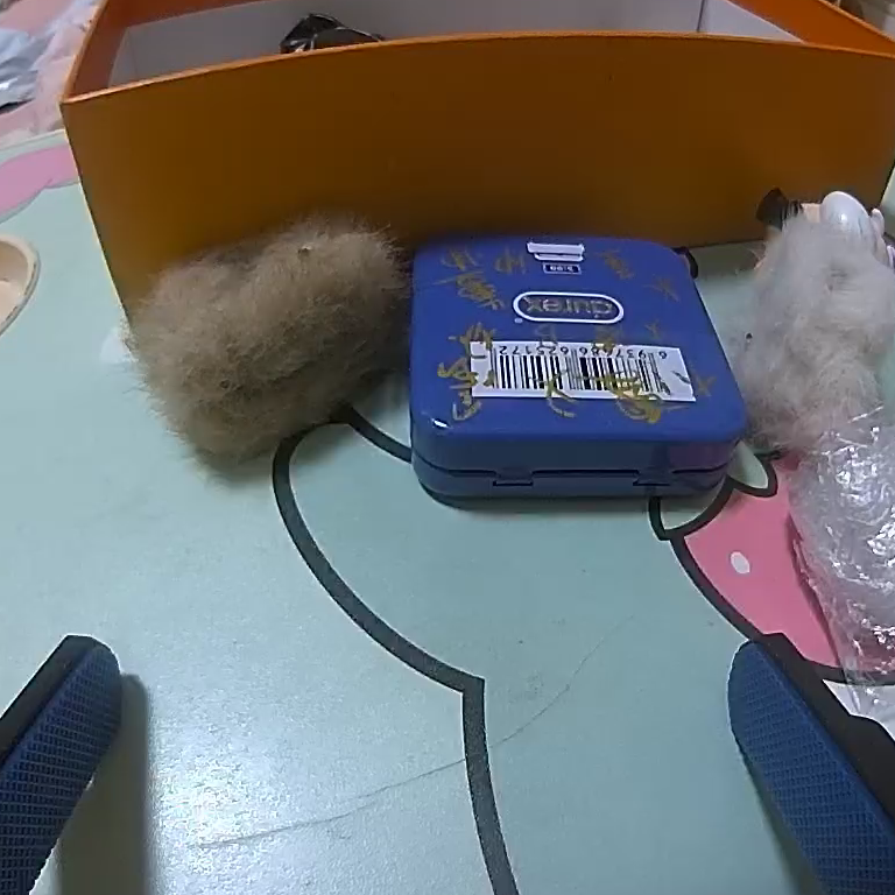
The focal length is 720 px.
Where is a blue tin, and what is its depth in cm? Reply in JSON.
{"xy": [569, 363], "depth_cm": 12.9}
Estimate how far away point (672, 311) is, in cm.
13.9
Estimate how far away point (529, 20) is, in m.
0.238
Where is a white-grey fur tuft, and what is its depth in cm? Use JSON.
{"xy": [819, 333], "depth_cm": 11.9}
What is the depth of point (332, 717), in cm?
10.7
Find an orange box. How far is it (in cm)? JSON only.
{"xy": [499, 106], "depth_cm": 14.0}
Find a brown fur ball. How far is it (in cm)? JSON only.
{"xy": [260, 333], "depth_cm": 12.6}
